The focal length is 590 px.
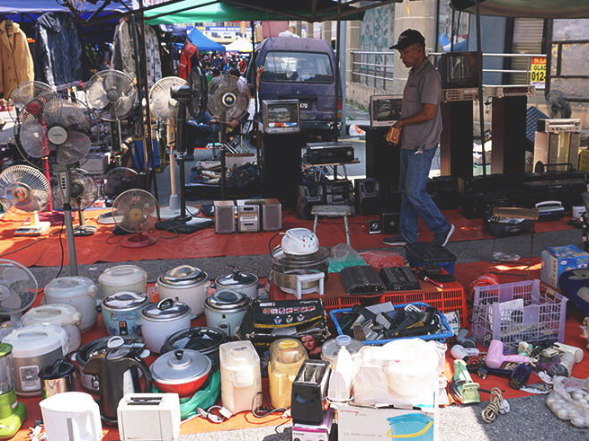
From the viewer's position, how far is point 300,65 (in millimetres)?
11826

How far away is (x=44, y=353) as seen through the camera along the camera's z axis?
12.3 ft

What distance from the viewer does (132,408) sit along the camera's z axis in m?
3.30

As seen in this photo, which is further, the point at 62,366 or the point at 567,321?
the point at 567,321

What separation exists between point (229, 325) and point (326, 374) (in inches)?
46.7

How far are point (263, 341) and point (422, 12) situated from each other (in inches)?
509

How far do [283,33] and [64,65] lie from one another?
8219 millimetres

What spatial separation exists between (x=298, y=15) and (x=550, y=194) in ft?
13.4

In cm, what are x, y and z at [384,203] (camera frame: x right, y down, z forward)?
(122, -23, 788)

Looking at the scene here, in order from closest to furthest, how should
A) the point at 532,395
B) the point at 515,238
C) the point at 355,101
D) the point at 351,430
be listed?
1. the point at 351,430
2. the point at 532,395
3. the point at 515,238
4. the point at 355,101

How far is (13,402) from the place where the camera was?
350cm

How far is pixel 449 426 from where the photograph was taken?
11.2ft

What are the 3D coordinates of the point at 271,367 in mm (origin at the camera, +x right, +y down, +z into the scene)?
(-139, 901, 3610)

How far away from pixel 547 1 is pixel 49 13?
8.16 meters

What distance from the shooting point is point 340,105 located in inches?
556

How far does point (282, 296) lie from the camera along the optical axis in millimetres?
4596

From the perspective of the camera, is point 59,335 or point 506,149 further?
point 506,149

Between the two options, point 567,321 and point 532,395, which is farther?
point 567,321

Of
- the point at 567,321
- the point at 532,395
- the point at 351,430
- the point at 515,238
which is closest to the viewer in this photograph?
the point at 351,430

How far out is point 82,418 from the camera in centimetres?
314

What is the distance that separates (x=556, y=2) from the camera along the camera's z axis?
8.55 meters

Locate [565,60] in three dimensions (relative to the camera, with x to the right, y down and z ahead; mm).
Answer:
(5280, -3124, 11048)

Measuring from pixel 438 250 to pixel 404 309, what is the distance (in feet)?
3.73
